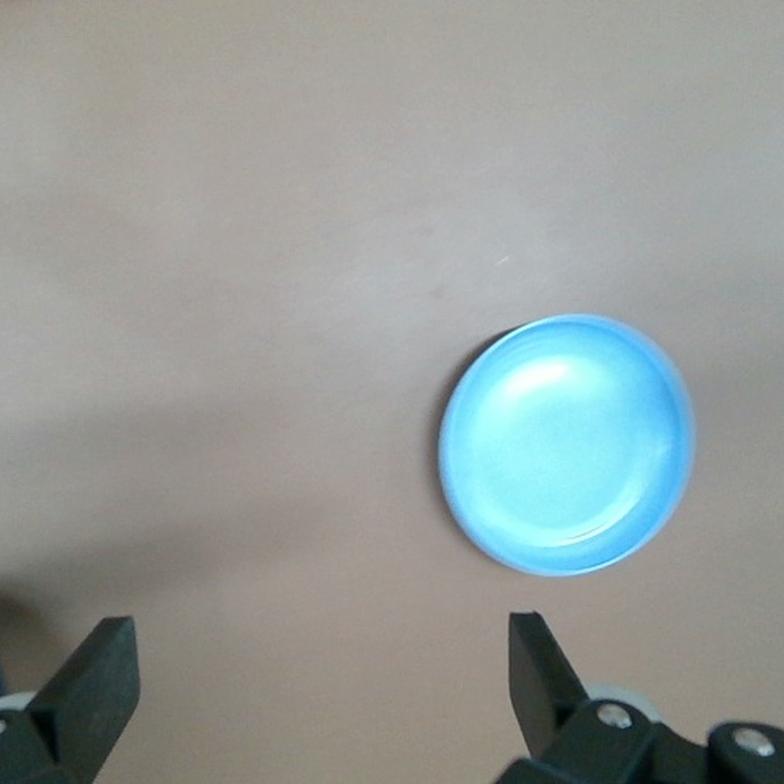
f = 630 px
Operator: How far left or right should I steer the arm to line up with the plate at (565,449)?
Robot: 6.7 in right.
Operator: The plate at (565,449): still ahead of the fingertips after they advance 8 in in the direction they face? (yes/no)
Robot: Yes.
